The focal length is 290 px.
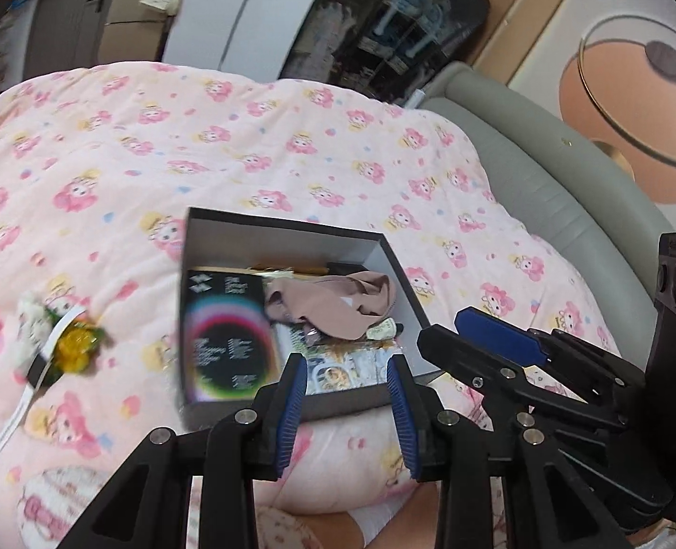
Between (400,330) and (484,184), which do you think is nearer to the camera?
(400,330)

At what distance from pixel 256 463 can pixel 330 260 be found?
419mm

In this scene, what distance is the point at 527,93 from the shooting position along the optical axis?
0.93 meters

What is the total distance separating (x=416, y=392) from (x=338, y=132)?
86.3 centimetres

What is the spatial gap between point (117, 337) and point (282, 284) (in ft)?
0.73

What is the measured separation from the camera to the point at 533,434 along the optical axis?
6.0 cm

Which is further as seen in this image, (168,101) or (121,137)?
(168,101)

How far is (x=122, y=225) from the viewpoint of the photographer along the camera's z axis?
13.97 inches

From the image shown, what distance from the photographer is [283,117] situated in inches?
29.40

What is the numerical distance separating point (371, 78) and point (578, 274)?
6.181ft

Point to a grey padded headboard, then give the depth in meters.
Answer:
[536,178], 0.805 meters

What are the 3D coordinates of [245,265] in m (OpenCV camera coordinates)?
(-0.135, -0.014, 0.412)

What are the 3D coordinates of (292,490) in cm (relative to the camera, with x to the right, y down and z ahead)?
(-5.1, 23.3, 24.9)

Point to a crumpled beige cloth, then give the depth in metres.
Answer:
[341, 301], 0.388 metres

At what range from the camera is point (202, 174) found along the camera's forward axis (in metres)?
0.52

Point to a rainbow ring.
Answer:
(225,339)

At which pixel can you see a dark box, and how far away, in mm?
(294,245), 419 mm

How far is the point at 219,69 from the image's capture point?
1392mm

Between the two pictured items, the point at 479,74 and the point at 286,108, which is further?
the point at 479,74

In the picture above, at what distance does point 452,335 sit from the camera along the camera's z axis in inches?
5.00

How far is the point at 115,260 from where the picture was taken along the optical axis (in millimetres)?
325
